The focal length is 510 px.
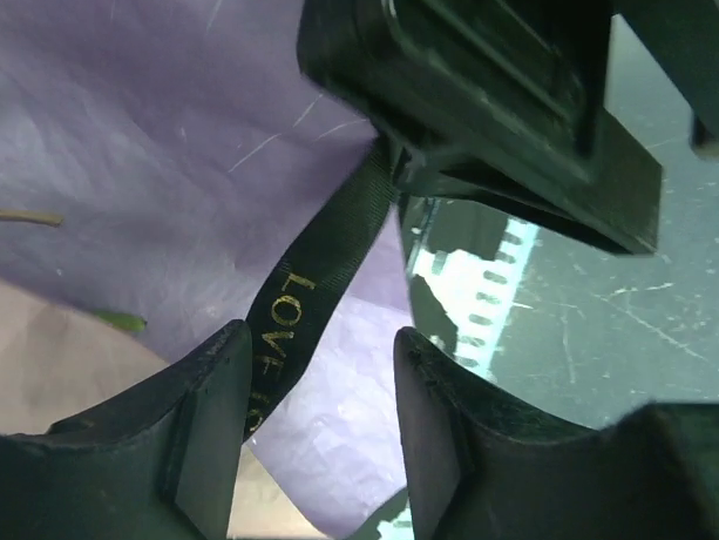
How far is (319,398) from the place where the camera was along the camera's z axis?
208 millimetres

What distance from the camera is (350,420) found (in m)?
0.215

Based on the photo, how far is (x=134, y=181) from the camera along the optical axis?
0.163 metres

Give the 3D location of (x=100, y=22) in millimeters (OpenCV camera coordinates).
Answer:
(-80, -76, 149)

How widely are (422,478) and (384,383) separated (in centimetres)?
12.2

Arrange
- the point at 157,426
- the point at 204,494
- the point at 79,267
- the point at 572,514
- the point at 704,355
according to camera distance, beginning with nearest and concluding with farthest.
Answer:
the point at 572,514
the point at 157,426
the point at 204,494
the point at 79,267
the point at 704,355

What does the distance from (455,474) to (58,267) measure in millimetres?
142

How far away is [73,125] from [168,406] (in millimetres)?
112

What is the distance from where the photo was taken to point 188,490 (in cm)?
8.0

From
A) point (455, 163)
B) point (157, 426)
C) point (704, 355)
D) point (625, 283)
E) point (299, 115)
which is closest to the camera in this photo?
point (157, 426)

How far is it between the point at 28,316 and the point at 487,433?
15.1 cm

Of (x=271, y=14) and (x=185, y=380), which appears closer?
(x=185, y=380)

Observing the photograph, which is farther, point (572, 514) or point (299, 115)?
point (299, 115)

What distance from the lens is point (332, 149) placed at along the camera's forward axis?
7.81 inches

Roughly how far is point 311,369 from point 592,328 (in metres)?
0.179

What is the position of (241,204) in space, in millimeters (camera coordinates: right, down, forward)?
(-44, -24, 183)

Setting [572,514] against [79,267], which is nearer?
[572,514]

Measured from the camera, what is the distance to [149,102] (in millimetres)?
160

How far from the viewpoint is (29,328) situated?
154mm

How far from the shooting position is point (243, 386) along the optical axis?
0.428 feet

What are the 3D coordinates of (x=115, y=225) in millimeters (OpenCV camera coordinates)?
(-81, -15, 163)

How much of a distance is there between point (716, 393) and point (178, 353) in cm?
38.6

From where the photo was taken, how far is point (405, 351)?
0.395 ft
